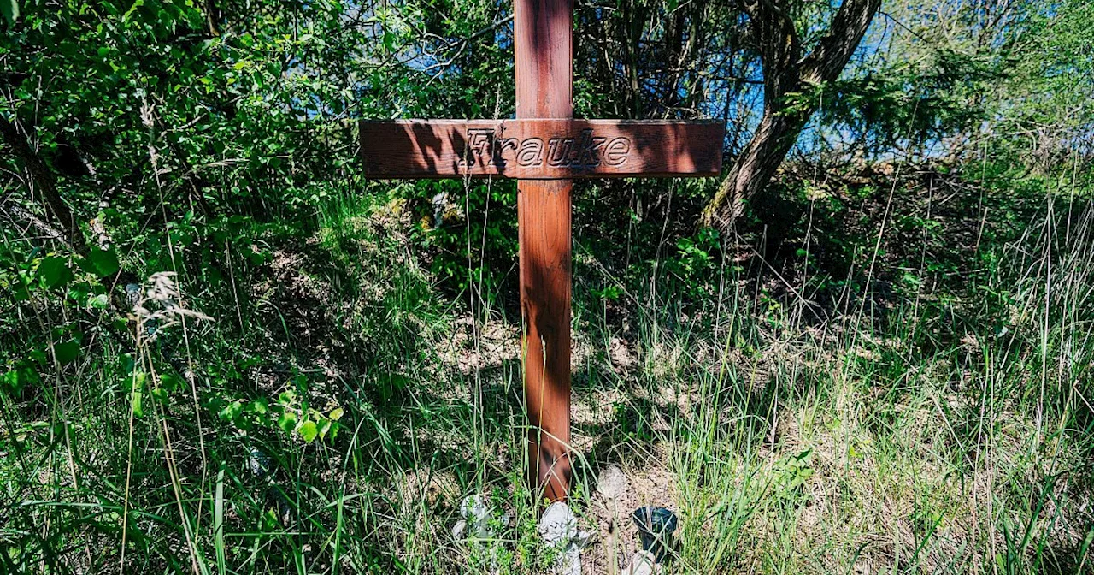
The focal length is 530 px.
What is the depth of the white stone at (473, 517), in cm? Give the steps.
Edges: (473, 494), (473, 536)
Real size ≈ 12.5 cm
Size in pixels = 536 - 494 = 42 px
Distance = focal length · real size / size in pixels = 530 · 12.5 / 42 = 157.7 cm
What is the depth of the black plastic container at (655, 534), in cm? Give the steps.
Edges: (656, 505), (656, 562)
Real size ≈ 17.7 cm
Size in pixels = 562 - 505 = 57 px
Distance = focal length · real size / size in pixels = 530 · 17.7 / 57 = 164.6 cm
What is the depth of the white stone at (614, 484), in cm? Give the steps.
Edges: (612, 465), (612, 499)
Real size ≈ 13.4 cm
Size in pixels = 499 - 465 = 34 px
Distance = focal length · real size / size in pixels = 530 · 13.4 / 34 = 208.9 cm
